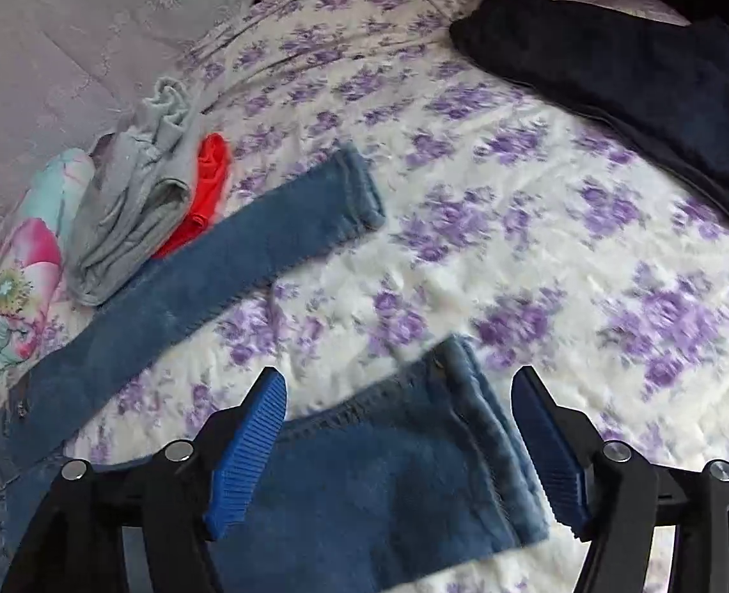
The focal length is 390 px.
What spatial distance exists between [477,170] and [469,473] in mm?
220

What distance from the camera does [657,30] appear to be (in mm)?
269

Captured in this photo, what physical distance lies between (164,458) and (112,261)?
1.353ft

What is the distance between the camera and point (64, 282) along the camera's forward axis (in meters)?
0.517

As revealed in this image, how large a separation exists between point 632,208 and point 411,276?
15.6 centimetres

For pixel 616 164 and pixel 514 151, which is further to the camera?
pixel 514 151

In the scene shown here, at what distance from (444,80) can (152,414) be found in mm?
439

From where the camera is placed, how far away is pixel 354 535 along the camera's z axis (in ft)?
0.565

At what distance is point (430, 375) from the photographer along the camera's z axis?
0.180 meters

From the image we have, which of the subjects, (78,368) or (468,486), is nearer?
(468,486)

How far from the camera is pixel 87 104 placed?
590mm

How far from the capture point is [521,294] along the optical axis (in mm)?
216

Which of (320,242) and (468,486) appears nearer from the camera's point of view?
(468,486)

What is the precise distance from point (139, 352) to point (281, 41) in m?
0.476

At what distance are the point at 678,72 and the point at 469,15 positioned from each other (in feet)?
0.965

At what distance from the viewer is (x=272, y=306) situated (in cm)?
29.7

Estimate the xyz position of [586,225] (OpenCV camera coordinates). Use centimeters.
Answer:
(13.9, -4.4, 21.8)

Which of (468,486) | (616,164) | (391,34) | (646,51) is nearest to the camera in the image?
(468,486)

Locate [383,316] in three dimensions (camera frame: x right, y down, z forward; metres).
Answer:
(0.012, 0.013, 0.253)

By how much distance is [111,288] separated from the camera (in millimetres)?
402

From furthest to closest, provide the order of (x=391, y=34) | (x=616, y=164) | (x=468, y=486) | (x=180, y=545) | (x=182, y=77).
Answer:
(x=182, y=77) → (x=391, y=34) → (x=616, y=164) → (x=468, y=486) → (x=180, y=545)

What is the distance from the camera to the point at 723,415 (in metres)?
0.126

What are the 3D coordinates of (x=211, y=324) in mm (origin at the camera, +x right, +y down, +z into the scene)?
(-127, 24, 311)
